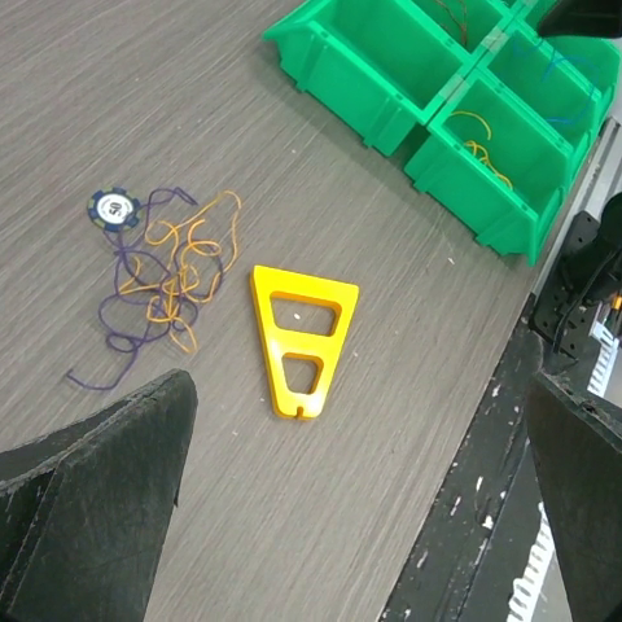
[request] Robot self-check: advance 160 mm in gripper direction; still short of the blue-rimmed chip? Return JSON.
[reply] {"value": true}
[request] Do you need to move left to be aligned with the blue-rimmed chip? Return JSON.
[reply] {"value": true}
